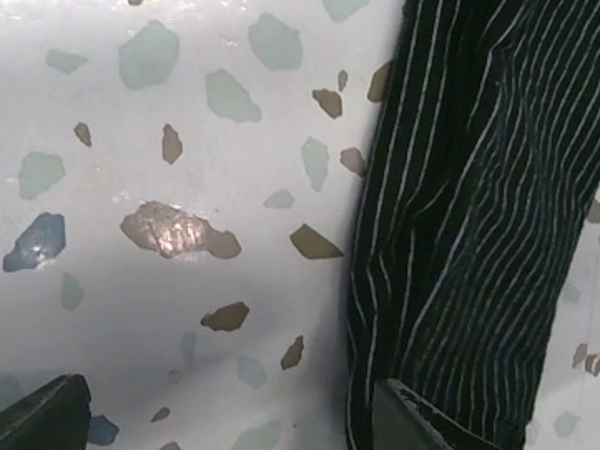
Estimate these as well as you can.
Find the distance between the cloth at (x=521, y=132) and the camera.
199 mm
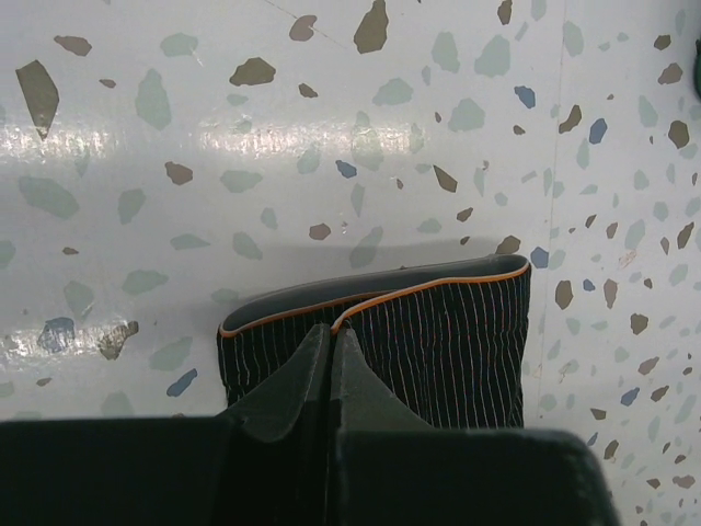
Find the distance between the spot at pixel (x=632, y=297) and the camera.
289 mm
